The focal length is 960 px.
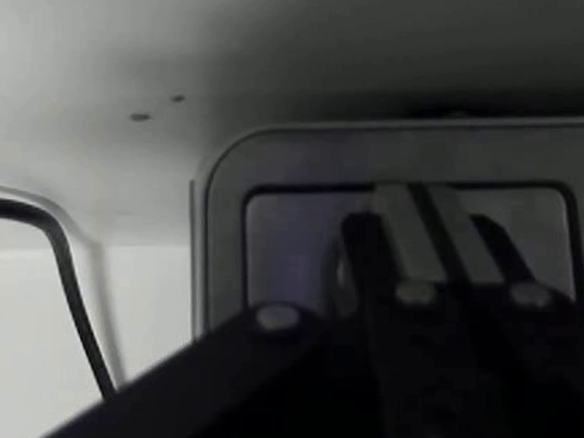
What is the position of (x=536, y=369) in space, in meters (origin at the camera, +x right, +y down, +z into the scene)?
(0.027, 0.017, 0.112)

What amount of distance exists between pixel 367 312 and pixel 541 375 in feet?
0.078

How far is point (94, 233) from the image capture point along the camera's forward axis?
42.4 cm

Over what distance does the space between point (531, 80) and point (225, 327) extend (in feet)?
0.372

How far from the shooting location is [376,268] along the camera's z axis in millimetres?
137

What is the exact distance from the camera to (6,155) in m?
0.264

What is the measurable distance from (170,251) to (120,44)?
31.4 cm

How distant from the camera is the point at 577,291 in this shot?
0.179 metres

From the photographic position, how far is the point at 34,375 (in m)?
0.477

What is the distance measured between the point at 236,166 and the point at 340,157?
0.019 meters

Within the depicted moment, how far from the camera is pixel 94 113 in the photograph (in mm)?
223

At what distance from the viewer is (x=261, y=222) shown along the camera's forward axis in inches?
6.98

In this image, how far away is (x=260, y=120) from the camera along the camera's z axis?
236 millimetres

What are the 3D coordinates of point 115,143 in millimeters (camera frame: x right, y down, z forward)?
(-48, -21, 258)

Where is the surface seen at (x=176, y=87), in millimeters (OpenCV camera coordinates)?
(-25, -28, 204)

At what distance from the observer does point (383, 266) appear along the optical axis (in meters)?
0.139

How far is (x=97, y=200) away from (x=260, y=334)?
0.760 feet

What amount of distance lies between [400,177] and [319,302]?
28 mm
